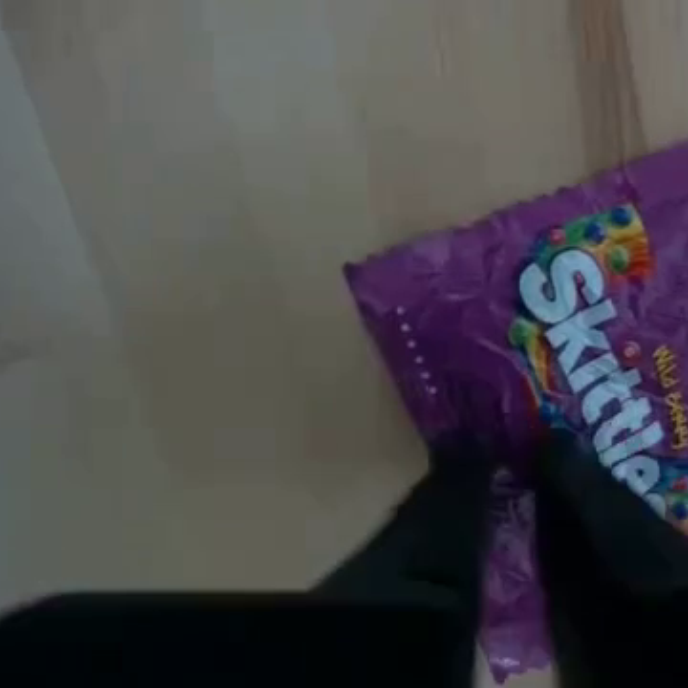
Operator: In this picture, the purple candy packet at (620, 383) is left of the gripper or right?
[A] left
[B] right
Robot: [B]
